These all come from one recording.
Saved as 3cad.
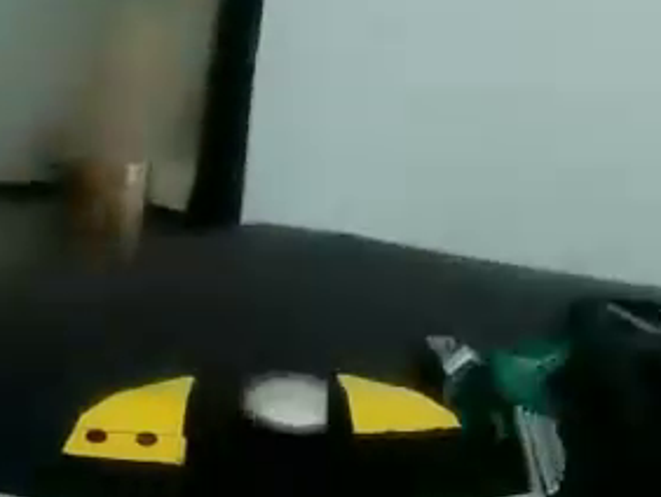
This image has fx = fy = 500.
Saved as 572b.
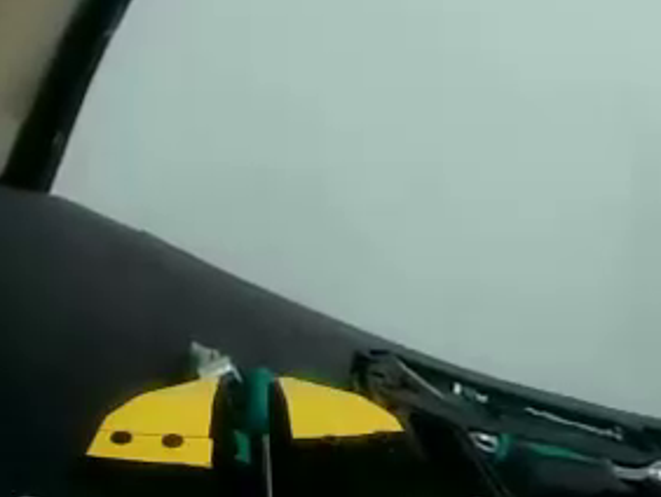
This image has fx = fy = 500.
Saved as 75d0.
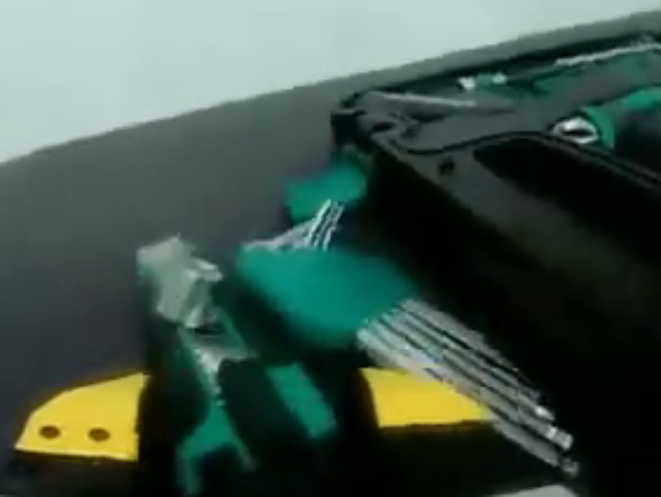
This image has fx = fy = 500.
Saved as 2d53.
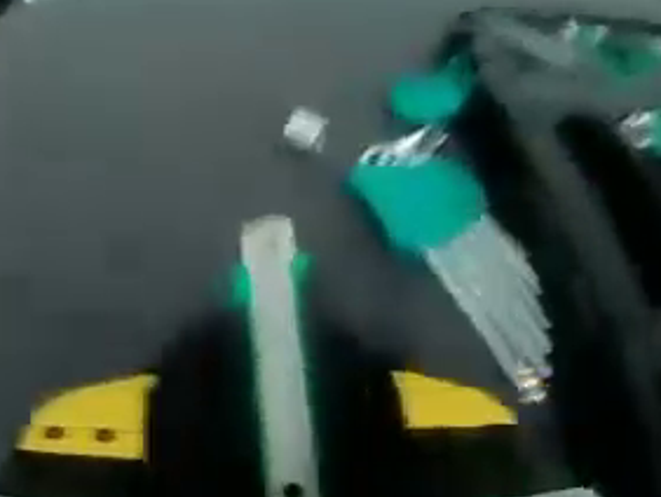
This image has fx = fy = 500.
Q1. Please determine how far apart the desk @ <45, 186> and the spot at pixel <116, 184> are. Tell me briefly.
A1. 0.04 m or so.

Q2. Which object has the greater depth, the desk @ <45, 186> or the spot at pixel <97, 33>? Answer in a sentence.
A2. I think the spot at pixel <97, 33>.

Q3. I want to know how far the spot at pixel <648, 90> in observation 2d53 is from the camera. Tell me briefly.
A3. 0.21 m, roughly.

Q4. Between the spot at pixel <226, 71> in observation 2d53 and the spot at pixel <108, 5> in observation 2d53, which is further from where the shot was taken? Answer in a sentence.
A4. It's the spot at pixel <108, 5> in observation 2d53.

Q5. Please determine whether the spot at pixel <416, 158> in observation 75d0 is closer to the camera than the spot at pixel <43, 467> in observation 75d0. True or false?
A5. False

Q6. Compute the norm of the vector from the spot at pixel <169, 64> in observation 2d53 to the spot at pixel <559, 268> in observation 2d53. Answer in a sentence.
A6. I get 0.26 m.

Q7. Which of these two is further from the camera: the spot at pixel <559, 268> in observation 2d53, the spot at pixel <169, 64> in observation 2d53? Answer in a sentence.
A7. The farther one is the spot at pixel <169, 64> in observation 2d53.

